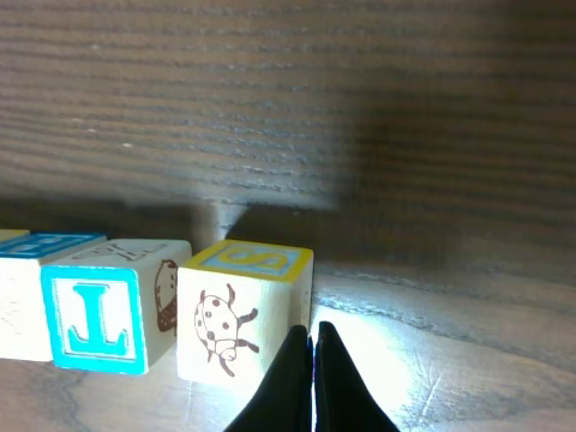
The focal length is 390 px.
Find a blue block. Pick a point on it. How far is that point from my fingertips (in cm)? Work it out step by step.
Where the fingertips would meet: at (305, 357), depth ≈ 9.5 cm
Blue block: at (89, 293), depth ≈ 10.1 cm
Forward = object depth - fingertip depth = 10.1 - 9.5 = 0.6 cm
Right of the fingertips ≈ -5.7 cm
Down from the fingertips ≈ -1.4 cm
Straight-line distance = sqrt(forward^2 + right^2 + down^2) = sqrt(0.6^2 + (-5.7)^2 + (-1.4)^2) = 5.9 cm
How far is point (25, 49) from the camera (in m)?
0.13
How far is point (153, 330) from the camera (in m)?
0.10
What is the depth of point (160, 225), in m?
0.13
